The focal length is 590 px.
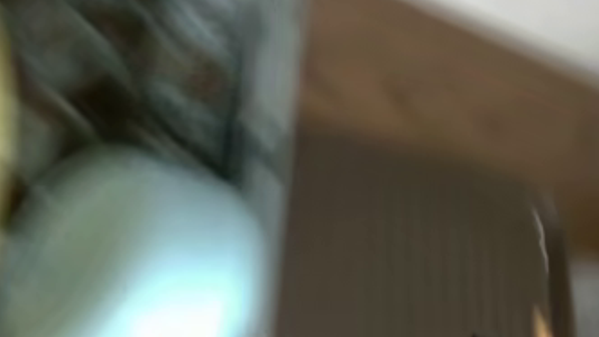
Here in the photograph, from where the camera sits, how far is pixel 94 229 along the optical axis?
259 mm

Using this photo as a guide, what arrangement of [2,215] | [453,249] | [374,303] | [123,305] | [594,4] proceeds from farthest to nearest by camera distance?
[594,4] > [453,249] > [374,303] > [2,215] > [123,305]

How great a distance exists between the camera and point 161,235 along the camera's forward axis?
0.243 m

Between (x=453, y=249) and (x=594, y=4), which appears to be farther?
(x=594, y=4)

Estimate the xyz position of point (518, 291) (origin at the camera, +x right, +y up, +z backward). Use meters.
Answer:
(0.186, -0.104, -0.481)

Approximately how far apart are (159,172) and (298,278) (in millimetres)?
156

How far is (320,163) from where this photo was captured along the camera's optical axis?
16.87 inches

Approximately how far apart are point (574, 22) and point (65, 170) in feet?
1.553

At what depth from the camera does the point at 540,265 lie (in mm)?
501

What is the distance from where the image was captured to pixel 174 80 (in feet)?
1.223

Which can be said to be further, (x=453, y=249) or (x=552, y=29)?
(x=552, y=29)

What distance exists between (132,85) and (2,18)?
0.077 m

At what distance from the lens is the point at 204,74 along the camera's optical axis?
380 mm

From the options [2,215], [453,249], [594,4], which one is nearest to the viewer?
[2,215]

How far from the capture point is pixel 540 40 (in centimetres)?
57.9

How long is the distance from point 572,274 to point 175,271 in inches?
16.10

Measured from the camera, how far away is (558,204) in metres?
0.535

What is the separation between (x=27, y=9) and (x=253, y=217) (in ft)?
0.627

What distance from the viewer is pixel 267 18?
1.080 feet

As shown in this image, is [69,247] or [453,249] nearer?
[69,247]

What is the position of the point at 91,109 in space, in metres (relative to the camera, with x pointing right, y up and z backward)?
(-0.119, 0.034, -0.352)

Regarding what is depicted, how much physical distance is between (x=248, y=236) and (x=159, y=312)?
0.171ft

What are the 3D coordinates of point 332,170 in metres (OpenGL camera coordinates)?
(0.026, -0.001, -0.432)
